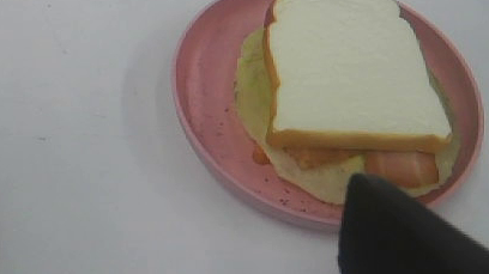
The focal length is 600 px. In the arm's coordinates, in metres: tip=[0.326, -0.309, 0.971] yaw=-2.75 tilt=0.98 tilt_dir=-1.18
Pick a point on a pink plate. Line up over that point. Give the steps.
Pink plate: at (203, 99)
Going straight down, the gripper lands: below the image
Gap right in the image ≈ 0.034 m
Gap up in the image ≈ 0.181 m
Image right, in the arm's axes = (cos(yaw), sin(yaw)) = (cos(-2.75), sin(-2.75)) = (-0.924, -0.382)
Image up, in the arm's axes = (-sin(yaw), cos(yaw)) = (0.382, -0.924)
Move = gap right * image right + gap up * image up = 0.034 * (-0.924, -0.382) + 0.181 * (0.382, -0.924) = (0.038, -0.180) m
New position = tip + move = (0.326, -0.309) + (0.038, -0.180) = (0.364, -0.489) m
Distance to move = sqrt(0.038^2 + (-0.180)^2) = 0.184 m
Lined up already (within 0.02 m)? 0.184 >= 0.02, so no
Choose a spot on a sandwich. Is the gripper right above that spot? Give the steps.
Sandwich: at (351, 81)
Going straight down, the gripper lands: below the image
Gap right in the image ≈ 0.124 m
Gap up in the image ≈ 0.167 m
Image right, in the arm's axes = (cos(yaw), sin(yaw)) = (cos(-2.75), sin(-2.75)) = (-0.924, -0.382)
Image up, in the arm's axes = (-sin(yaw), cos(yaw)) = (0.382, -0.924)
Move = gap right * image right + gap up * image up = 0.124 * (-0.924, -0.382) + 0.167 * (0.382, -0.924) = (-0.051, -0.202) m
New position = tip + move = (0.326, -0.309) + (-0.051, -0.202) = (0.275, -0.511) m
Distance to move = sqrt((-0.051)^2 + (-0.202)^2) = 0.208 m
Lined up (within 0.02 m)? 0.208 >= 0.02, so no
